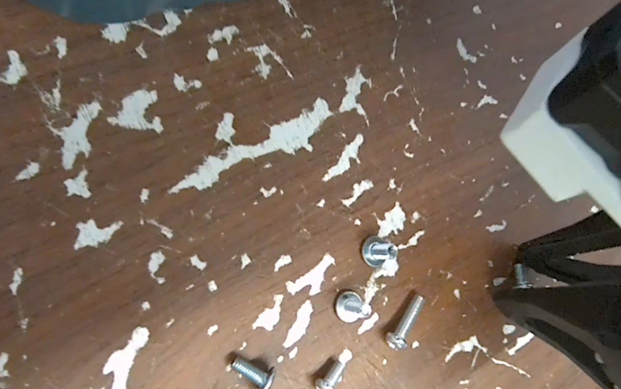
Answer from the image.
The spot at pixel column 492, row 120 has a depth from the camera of 9.8 inches.
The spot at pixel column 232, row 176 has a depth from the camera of 7.8 inches.
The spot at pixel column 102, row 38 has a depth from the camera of 7.4 inches.
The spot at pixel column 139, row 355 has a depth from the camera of 7.1 inches.
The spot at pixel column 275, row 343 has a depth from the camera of 7.8 inches.
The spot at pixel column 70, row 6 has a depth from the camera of 6.6 inches.
